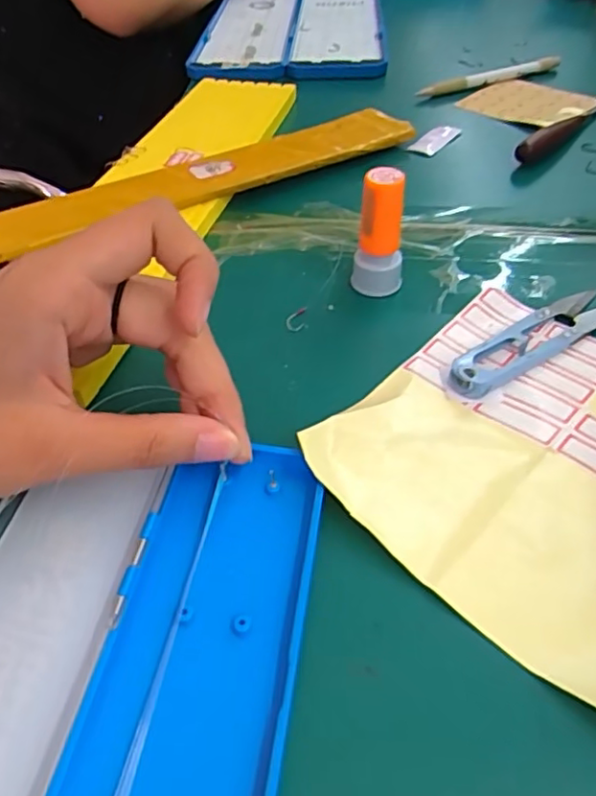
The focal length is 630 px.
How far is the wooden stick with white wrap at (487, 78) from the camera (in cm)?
54.1
